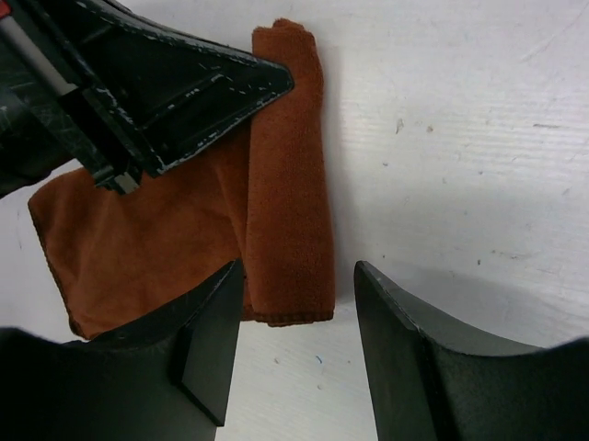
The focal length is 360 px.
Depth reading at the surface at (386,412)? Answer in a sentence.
Looking through the camera, the surface at (386,412) is about 9.5 centimetres away.

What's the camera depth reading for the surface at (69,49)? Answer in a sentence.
The camera sees the surface at (69,49) at a depth of 13.7 centimetres.

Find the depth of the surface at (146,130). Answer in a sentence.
Along the camera's viewing axis, the surface at (146,130) is 16.5 centimetres out.

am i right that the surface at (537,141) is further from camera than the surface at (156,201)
No.

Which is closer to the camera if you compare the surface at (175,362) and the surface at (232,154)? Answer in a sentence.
Between the surface at (232,154) and the surface at (175,362), the nearer to the camera turns out to be the surface at (175,362).

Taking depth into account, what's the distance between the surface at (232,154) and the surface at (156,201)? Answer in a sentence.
A straight line from the surface at (232,154) to the surface at (156,201) would be 7.1 centimetres long.

